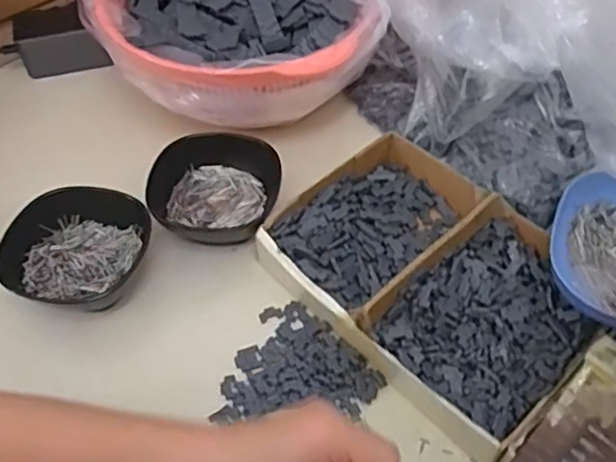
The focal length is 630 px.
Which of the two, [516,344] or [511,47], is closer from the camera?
[516,344]

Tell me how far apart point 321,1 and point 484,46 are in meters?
0.171

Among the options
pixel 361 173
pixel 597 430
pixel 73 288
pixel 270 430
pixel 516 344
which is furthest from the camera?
pixel 361 173

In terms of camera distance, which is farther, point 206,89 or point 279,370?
point 206,89

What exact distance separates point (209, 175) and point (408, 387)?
0.252 meters

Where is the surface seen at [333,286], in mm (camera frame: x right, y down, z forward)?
(19, 42, 476)

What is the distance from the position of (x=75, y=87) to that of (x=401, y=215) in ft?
1.255

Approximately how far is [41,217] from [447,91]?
1.223 ft

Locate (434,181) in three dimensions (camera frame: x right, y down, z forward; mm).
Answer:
(111, -43, 553)

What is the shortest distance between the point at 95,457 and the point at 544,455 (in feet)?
0.840

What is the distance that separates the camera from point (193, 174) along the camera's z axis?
559 millimetres

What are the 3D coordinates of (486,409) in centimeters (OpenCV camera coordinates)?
(11.6, 11.6, 40.8)

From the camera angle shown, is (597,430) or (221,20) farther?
(221,20)

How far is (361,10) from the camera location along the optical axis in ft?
1.823

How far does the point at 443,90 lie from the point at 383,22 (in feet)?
0.283

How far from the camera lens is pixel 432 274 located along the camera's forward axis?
461 mm

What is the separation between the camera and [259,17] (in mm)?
581

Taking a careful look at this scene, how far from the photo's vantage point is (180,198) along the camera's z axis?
0.545m

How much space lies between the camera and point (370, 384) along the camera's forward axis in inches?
17.91

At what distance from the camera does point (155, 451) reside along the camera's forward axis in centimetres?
33.0

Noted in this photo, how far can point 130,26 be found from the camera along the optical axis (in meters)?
0.562

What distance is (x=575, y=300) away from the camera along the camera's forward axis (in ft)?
1.409

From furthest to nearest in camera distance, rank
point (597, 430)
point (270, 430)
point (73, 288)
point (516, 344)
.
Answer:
point (73, 288)
point (516, 344)
point (597, 430)
point (270, 430)
